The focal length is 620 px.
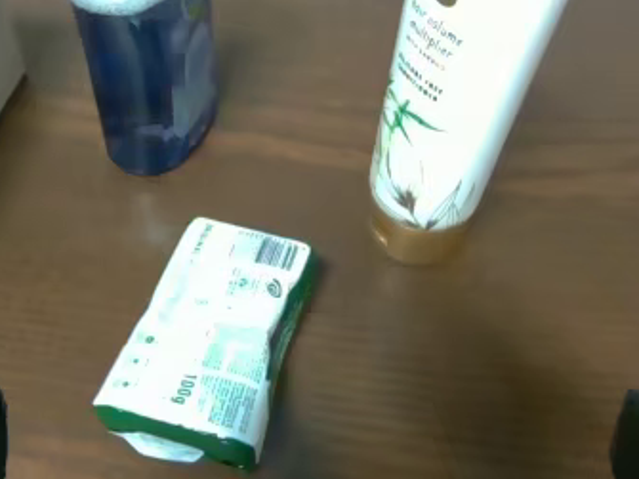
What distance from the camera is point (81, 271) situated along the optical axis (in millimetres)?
262

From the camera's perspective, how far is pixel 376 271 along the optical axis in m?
0.275

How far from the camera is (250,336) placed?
214 millimetres

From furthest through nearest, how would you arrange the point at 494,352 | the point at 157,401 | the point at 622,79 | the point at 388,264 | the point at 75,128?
the point at 622,79 → the point at 75,128 → the point at 388,264 → the point at 494,352 → the point at 157,401

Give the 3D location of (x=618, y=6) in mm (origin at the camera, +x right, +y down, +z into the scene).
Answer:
(216, -169, 443)

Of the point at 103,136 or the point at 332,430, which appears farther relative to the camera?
the point at 103,136

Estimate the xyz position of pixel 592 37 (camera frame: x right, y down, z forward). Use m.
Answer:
(0.183, -0.136, 0.413)

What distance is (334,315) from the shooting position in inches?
10.17

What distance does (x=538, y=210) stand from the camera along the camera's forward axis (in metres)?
0.306

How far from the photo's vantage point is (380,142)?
25.0 cm

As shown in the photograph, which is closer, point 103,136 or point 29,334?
point 29,334

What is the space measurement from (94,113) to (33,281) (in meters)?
0.111

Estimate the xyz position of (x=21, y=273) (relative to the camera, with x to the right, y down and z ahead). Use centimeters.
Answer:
(-12.6, 1.4, 25.9)

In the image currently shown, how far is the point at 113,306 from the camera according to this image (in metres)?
0.253

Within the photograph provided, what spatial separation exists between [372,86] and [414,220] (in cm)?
13.4

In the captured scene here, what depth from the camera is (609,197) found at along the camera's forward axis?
0.316 m

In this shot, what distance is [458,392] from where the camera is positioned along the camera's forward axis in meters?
0.241

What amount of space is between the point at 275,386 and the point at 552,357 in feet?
0.368

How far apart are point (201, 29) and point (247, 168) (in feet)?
0.237

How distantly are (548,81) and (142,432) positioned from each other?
0.308 meters

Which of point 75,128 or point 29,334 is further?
point 75,128

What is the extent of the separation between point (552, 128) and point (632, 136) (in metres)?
0.045

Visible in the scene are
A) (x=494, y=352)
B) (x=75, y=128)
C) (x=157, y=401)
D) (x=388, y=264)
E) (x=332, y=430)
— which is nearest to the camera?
(x=157, y=401)
